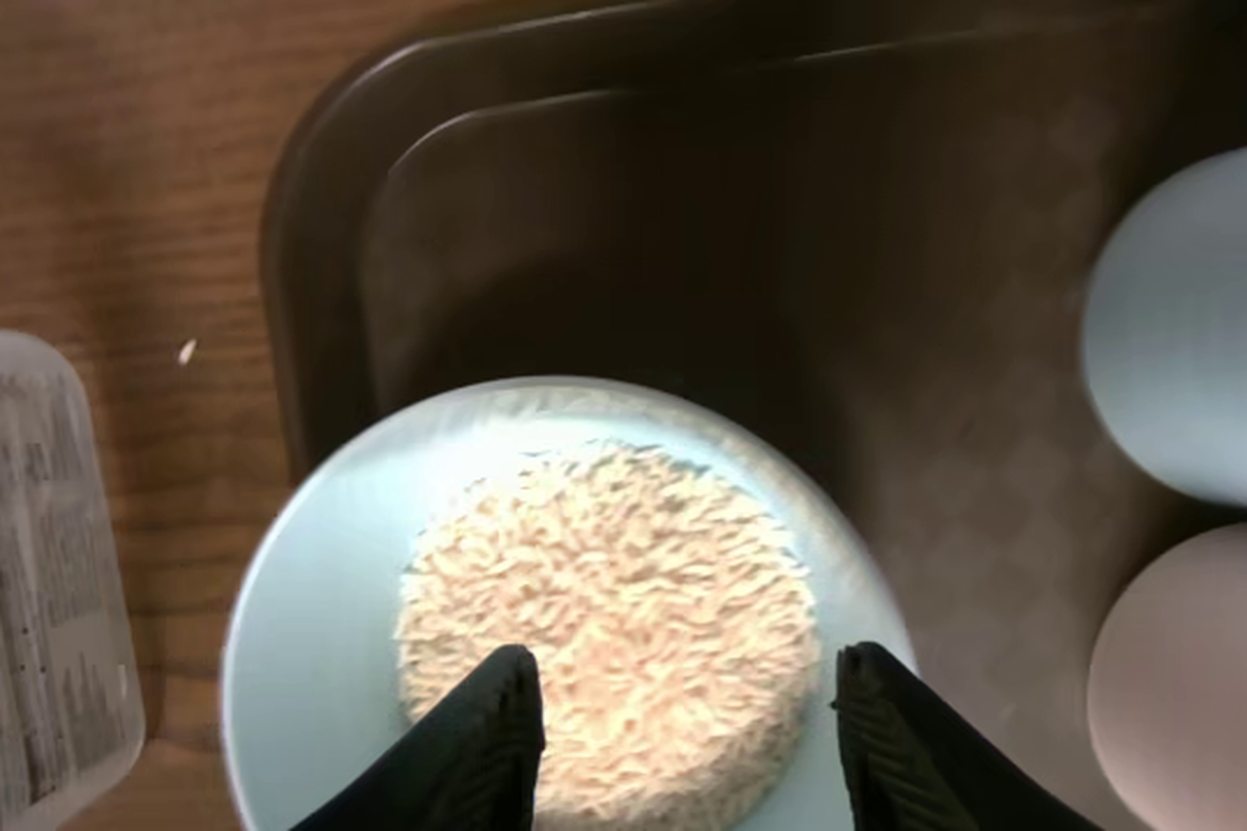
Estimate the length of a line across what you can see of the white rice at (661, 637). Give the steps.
Physical size: about 9.3 cm
Edges: (398, 637), (816, 637)
Size in the image = 816 - 398 = 418 px
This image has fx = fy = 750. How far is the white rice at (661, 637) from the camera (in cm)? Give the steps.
Depth = focal length * physical size / size in the image = 750 * 9.3 / 418 = 16.7 cm
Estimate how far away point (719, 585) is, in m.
0.161
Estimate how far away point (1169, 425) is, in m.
0.140
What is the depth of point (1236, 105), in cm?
15.3
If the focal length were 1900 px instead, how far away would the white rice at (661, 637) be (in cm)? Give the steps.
Depth = focal length * physical size / size in the image = 1900 * 9.3 / 418 = 42.3 cm
